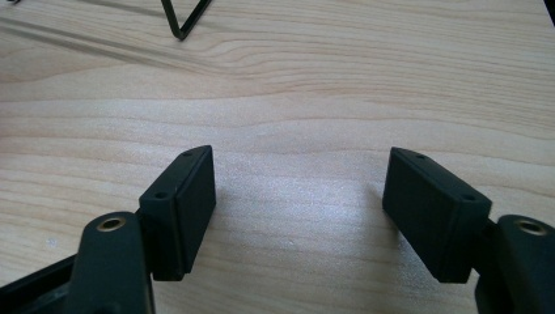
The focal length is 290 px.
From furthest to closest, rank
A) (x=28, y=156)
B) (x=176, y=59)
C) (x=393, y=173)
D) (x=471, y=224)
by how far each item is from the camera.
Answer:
(x=176, y=59)
(x=28, y=156)
(x=393, y=173)
(x=471, y=224)

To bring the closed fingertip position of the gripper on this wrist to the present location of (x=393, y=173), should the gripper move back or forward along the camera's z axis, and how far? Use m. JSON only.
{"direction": "back", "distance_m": 0.024}

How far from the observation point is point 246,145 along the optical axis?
0.118m

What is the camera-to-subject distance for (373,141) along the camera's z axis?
0.120 meters

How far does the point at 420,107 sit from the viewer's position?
0.424 feet

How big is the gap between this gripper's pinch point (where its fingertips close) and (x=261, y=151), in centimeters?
1.8

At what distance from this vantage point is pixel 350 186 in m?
0.111

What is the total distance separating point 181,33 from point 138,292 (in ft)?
0.438

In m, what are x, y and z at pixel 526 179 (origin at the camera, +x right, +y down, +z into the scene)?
(0.100, 0.009, 0.113)

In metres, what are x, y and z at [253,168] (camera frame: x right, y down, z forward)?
(-0.009, 0.005, 0.114)

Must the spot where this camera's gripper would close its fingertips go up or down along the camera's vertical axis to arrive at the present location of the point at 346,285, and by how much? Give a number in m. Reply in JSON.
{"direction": "down", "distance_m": 0.036}

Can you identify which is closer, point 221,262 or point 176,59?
point 221,262

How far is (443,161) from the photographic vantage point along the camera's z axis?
117mm

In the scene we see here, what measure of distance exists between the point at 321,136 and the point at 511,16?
142mm

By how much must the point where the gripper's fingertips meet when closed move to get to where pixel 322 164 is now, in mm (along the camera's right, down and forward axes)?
(10, -4, 2)

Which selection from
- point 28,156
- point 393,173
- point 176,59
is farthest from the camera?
point 176,59

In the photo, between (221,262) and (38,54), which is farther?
(38,54)

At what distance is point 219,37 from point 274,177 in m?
0.086

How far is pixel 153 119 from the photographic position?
12.4cm

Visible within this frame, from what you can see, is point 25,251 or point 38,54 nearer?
point 25,251

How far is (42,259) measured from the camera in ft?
0.315

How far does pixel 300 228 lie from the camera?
10.2 cm

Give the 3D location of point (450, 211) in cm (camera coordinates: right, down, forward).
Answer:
(4.0, 1.3, 6.5)

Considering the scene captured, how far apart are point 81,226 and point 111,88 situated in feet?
0.216

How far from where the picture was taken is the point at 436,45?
0.491ft

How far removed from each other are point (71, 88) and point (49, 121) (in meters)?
0.019

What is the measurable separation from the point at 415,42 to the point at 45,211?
18.4 centimetres
